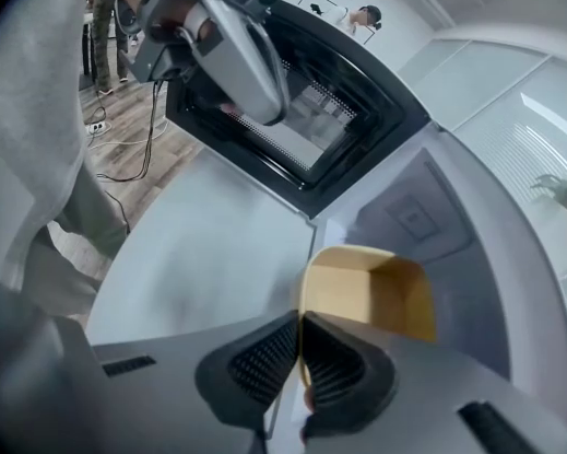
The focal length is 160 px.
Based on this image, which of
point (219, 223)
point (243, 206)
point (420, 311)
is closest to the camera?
point (420, 311)

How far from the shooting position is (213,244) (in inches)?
8.46

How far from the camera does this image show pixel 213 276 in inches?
7.77

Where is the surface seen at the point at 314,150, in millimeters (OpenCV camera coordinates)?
(43, -112, 224)

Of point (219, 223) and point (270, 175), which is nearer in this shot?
point (219, 223)

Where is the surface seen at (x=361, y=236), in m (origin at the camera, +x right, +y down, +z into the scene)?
(0.142, 0.018, 0.281)

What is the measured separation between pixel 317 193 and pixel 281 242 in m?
0.098

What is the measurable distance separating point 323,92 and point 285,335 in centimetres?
24.3

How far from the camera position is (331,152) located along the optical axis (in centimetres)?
21.1

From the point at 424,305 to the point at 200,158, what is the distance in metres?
0.389

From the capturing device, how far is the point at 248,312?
195 millimetres

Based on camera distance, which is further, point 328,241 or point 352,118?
point 328,241

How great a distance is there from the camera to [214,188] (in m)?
0.252

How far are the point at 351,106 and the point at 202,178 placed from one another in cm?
23.5

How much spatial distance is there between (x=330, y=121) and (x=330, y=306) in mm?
219

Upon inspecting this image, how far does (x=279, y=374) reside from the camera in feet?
0.270

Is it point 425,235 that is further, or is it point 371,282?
point 425,235

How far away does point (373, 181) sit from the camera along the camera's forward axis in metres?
0.195

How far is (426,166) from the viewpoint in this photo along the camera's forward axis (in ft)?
0.478

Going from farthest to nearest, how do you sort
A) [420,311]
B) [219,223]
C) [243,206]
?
[243,206], [219,223], [420,311]

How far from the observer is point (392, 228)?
0.275 metres

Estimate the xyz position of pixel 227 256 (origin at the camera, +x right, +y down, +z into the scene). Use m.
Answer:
(-0.075, 0.039, 0.216)

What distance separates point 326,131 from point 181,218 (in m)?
0.226
